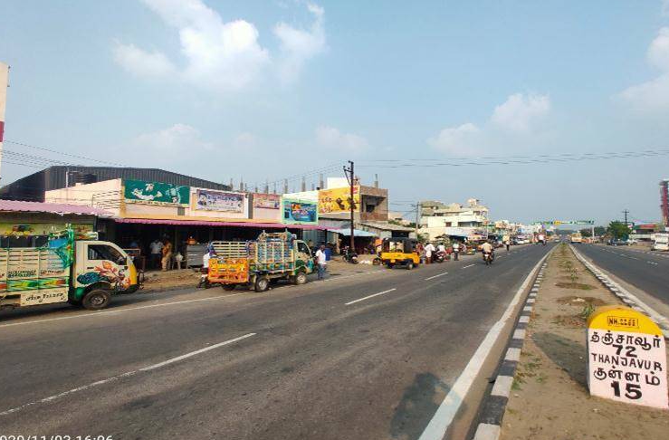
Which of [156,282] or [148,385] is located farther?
[156,282]

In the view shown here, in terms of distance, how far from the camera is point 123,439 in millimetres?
3859

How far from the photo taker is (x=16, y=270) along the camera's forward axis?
10063 millimetres

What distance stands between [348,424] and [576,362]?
12.8 feet

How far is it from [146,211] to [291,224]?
1095 centimetres

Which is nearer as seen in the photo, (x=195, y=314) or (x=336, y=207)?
(x=195, y=314)

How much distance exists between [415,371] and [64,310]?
1090cm

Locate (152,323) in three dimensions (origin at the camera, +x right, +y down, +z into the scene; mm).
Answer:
(-4348, 2489, 9396)

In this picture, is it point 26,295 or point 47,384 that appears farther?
point 26,295

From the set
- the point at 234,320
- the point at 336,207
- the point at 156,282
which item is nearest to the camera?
the point at 234,320

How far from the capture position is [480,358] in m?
6.18

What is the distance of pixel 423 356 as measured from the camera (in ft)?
20.9

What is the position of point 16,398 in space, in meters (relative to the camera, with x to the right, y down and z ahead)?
(-3.92, 2.21, 4.94)

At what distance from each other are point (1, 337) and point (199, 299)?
566 centimetres

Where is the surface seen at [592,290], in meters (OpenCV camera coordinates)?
(9.26, 2.52, 13.16)

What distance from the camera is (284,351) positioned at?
22.1 feet

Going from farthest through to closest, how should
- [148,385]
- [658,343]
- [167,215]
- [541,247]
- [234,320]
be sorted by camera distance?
[541,247]
[167,215]
[234,320]
[148,385]
[658,343]

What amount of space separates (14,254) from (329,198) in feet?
143

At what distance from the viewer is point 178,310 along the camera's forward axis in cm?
1116

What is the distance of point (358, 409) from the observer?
14.4 feet

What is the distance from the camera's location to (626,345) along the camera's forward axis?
13.9 ft

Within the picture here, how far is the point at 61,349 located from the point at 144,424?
4.24 metres

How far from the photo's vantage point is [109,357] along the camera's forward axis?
6.63 metres
